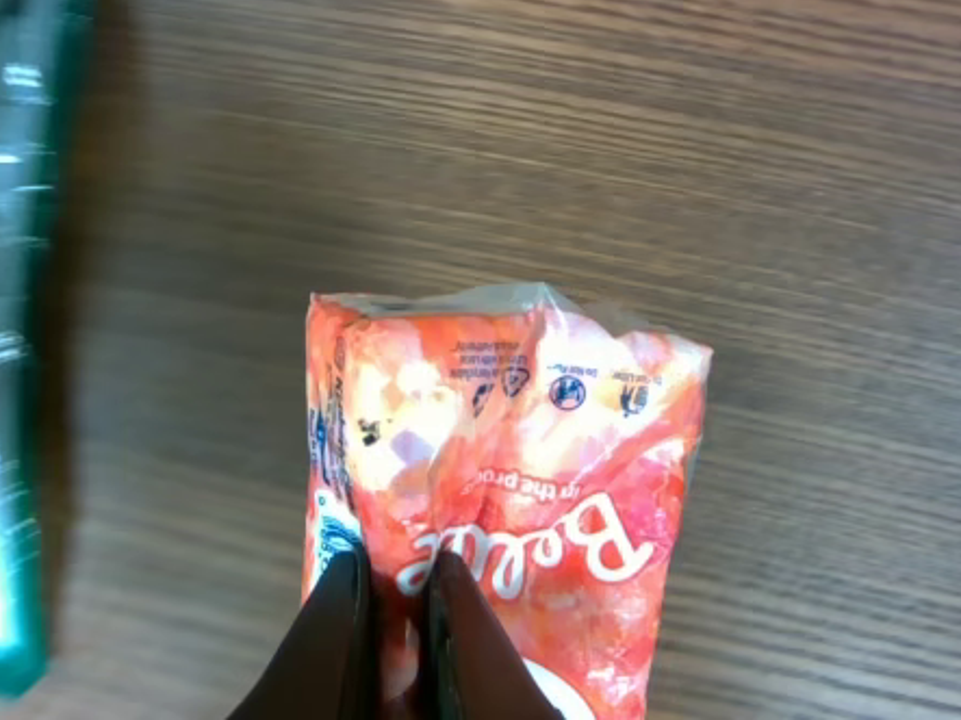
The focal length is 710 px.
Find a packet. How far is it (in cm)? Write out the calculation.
Position in the image: (508, 413)
Edges: (308, 497), (681, 504)
Span in the image = √((681 − 308)² + (504 − 497)²) = 373 px
Real span ≈ 5.5 cm
Distance = focal length × real span ÷ span in the image = 710 × 5.5 ÷ 373 = 10.5 cm
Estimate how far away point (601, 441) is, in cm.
9.9
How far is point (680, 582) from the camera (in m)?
0.18
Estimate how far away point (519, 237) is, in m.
0.17
